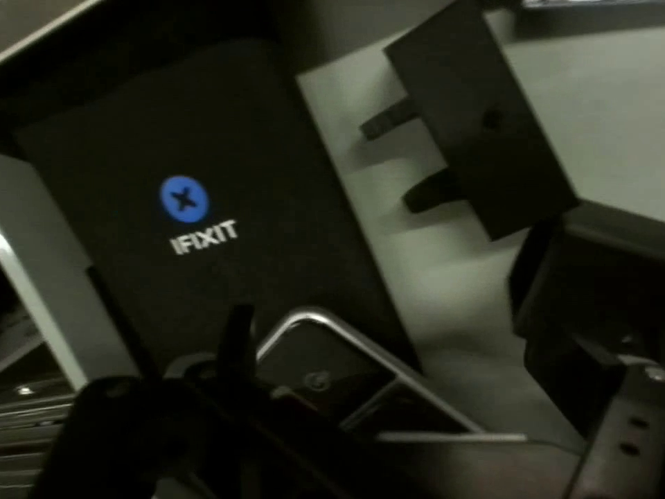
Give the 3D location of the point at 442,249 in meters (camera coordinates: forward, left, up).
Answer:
(0.227, -0.048, 0.000)

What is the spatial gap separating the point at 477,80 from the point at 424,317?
0.117 metres

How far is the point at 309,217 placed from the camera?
0.209 metres

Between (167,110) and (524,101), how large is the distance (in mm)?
128

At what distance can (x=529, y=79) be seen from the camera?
0.192 m

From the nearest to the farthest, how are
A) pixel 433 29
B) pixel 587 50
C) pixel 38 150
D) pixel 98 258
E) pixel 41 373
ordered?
1. pixel 433 29
2. pixel 587 50
3. pixel 38 150
4. pixel 98 258
5. pixel 41 373

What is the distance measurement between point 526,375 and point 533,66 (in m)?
0.136

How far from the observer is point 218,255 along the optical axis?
0.220 metres

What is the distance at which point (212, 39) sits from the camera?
0.181m

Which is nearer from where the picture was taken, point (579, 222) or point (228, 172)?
point (579, 222)

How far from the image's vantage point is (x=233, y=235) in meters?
0.215

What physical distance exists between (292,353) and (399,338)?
0.049m

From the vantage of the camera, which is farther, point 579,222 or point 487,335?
point 487,335

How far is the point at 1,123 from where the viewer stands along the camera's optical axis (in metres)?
0.233

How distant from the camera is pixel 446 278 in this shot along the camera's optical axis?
233 mm

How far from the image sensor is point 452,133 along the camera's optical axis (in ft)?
0.564

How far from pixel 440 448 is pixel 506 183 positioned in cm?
10.5

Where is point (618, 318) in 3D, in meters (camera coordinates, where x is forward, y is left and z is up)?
(0.168, -0.090, -0.022)

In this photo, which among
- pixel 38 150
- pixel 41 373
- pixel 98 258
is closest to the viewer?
pixel 38 150

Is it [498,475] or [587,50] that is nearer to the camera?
[498,475]

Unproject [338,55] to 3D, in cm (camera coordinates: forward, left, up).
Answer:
(20.5, -0.2, 7.8)

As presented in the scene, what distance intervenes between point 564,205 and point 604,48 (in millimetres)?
59

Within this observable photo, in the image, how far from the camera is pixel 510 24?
0.186 metres
